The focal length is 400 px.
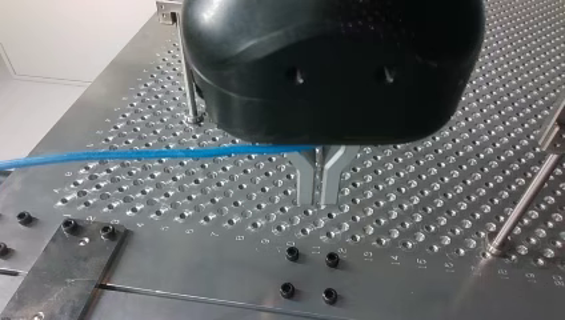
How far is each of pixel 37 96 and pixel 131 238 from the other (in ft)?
5.38

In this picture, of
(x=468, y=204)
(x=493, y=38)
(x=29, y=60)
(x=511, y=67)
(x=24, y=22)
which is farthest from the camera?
(x=29, y=60)

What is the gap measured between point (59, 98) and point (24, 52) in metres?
0.23

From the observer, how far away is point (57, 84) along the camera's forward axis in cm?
171.7

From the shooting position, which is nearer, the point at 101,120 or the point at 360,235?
the point at 360,235

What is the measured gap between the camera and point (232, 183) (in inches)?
14.17

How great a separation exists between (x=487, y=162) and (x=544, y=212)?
69mm

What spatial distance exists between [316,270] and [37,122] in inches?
62.70

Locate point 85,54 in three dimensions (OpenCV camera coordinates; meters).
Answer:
(-0.788, -0.454, 1.607)

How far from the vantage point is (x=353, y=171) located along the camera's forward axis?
1.243 ft

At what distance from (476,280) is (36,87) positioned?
6.139 feet

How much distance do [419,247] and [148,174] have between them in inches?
9.42

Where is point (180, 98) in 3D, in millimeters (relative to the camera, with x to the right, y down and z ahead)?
(-117, -79, 453)

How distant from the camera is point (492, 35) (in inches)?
23.68

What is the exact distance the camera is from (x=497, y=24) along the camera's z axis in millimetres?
630

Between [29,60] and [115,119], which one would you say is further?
[29,60]

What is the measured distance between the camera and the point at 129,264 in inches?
11.66

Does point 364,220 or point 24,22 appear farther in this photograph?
point 24,22

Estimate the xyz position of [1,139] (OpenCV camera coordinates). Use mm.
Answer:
(-1023, -107, 1464)

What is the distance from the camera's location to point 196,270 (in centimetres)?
29.5

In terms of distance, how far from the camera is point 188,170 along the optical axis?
1.217ft

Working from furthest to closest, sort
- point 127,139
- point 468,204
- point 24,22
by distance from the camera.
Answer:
point 24,22
point 127,139
point 468,204

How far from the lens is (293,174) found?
1.223 ft
